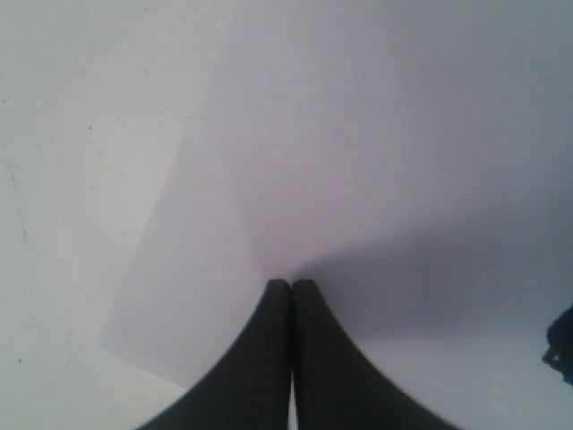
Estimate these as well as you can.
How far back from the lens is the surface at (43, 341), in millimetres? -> 126 mm from the camera.
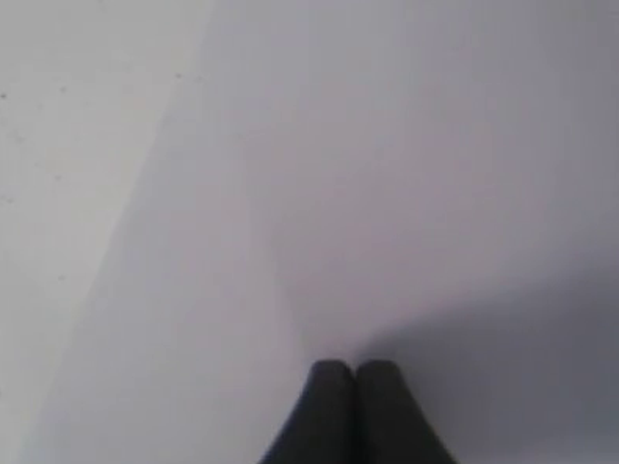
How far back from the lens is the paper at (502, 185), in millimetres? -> 115 mm from the camera.
